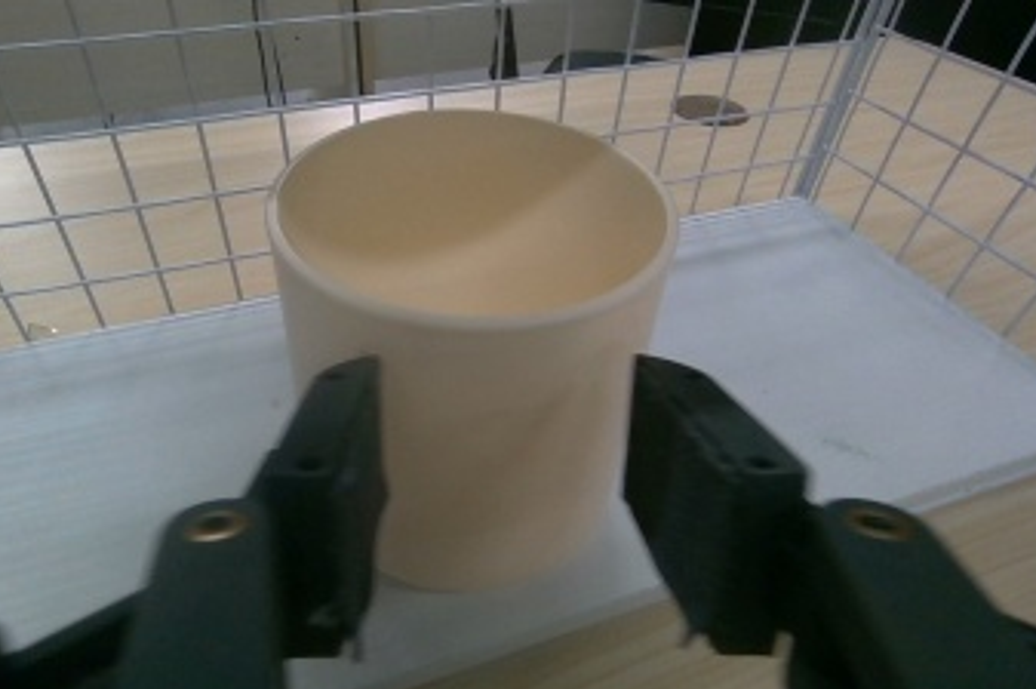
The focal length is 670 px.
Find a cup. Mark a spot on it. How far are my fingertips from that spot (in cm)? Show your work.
Where the fingertips would meet: at (499, 413), depth ≈ 11.4 cm
Cup: at (471, 229), depth ≈ 19.6 cm
Ahead = object depth − fingertip depth = 19.6 − 11.4 = 8.2 cm
Right of the fingertips ≈ -0.1 cm
Down from the fingertips ≈ -4.9 cm
Straight-line distance = √(ahead² + right² + down²) = √(8.2² + (-0.1)² + (-4.9)²) = 9.6 cm
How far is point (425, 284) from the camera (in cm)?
20.1
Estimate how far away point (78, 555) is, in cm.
17.5
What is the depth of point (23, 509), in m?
0.19
